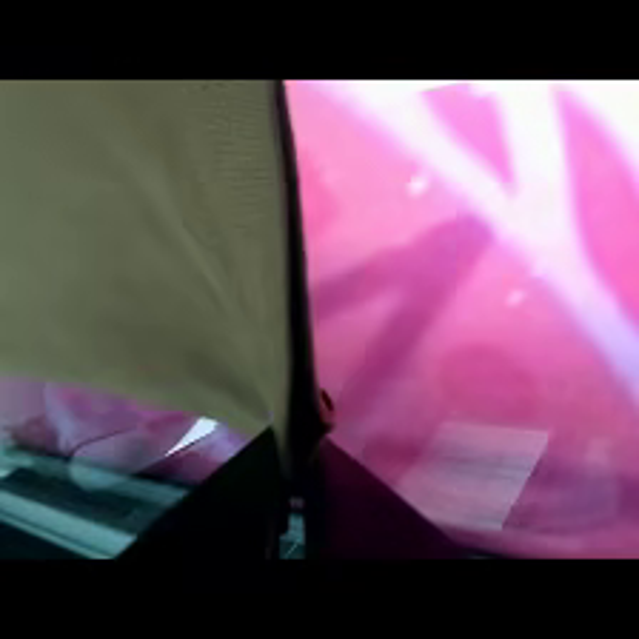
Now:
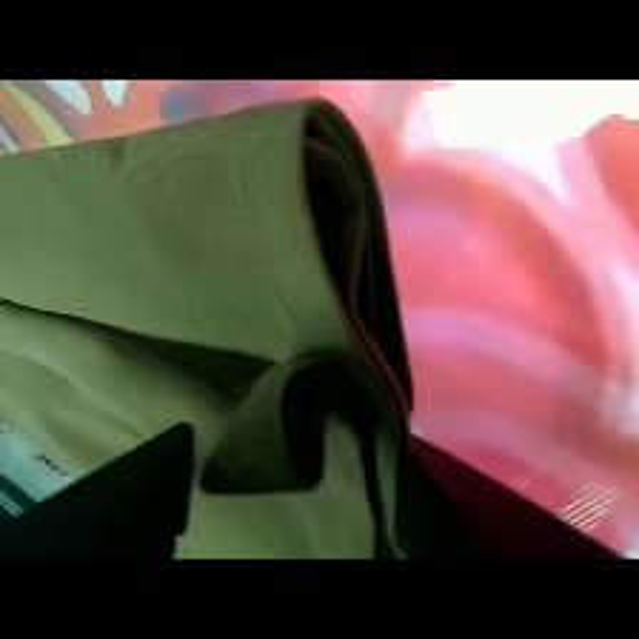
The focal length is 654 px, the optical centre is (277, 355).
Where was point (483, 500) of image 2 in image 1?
on the gripper
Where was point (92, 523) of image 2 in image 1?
on the gripper
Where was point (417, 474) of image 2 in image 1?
on the gripper
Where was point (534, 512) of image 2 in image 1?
on the gripper
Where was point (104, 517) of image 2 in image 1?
on the gripper
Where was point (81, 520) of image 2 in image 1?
on the gripper
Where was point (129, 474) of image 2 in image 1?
on the gripper
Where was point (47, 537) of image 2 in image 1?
on the gripper
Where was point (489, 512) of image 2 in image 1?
on the gripper
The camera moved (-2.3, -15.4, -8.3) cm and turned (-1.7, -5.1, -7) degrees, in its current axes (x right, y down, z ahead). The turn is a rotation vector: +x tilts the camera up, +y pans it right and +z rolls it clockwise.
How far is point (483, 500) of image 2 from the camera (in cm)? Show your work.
Same point in image 1: it moves with the camera, so can't triangulate
Estimated depth ≈ 12.1 cm
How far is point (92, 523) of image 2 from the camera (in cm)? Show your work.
Same point in image 1: it moves with the camera, so can't triangulate
Estimated depth ≈ 10.9 cm
